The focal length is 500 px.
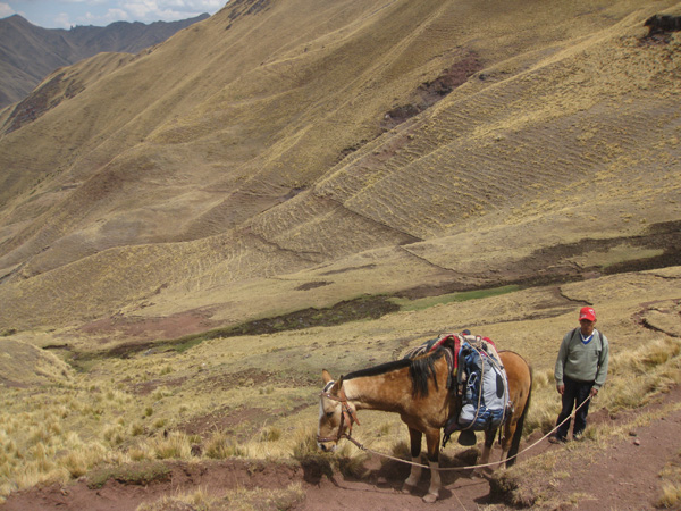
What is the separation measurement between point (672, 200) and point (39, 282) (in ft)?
170

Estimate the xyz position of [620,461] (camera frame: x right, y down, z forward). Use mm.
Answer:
(3297, 2428, 5844)

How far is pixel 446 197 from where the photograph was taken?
1614 inches

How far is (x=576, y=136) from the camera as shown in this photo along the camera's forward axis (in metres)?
39.8

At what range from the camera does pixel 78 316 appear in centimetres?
4047

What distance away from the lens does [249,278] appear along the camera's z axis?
39.4 m

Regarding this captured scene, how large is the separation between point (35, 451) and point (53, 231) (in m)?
69.6

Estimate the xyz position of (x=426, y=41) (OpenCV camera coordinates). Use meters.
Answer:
(12.29, -30.69, 71.12)

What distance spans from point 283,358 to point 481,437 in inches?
403

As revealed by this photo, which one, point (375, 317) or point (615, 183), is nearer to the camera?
point (375, 317)

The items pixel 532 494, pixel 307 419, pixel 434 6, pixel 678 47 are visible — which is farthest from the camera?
pixel 434 6

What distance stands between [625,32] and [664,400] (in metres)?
53.1

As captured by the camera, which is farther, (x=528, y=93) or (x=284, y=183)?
(x=284, y=183)

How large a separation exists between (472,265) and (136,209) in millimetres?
49670

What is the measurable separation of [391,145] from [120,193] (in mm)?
42522

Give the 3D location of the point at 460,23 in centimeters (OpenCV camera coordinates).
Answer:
(1701, -3297, 7044)

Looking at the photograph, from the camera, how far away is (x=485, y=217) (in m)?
36.7

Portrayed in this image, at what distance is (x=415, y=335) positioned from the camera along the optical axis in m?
18.0

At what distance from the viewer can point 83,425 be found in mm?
11484

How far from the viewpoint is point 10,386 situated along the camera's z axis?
56.0 ft

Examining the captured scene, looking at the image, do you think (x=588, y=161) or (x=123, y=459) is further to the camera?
(x=588, y=161)

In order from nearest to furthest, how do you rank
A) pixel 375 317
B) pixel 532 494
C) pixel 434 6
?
1. pixel 532 494
2. pixel 375 317
3. pixel 434 6

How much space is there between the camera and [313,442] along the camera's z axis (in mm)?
7508
